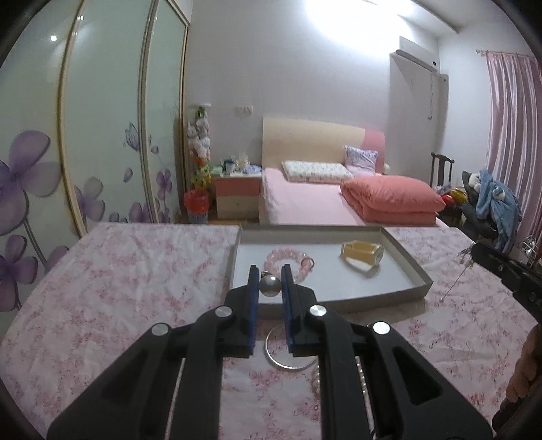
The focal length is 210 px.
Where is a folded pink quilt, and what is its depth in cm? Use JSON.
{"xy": [392, 201], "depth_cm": 114.8}
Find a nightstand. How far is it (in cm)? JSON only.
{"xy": [237, 195], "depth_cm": 201.2}
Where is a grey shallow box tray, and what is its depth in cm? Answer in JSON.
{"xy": [411, 262], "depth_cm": 32.6}
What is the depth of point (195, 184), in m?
2.060
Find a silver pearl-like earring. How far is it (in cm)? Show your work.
Position in the image: (270, 286)
Opposite edges: (267, 297), (272, 274)
Size in pixels = √((272 - 267)² + (297 - 274)²) = 24 px
Real size ≈ 1.4 cm
Distance from the camera = focal length × real size / size in pixels = 210 × 1.4 / 24 = 12.2 cm
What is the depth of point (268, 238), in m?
0.423
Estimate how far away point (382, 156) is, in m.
2.203
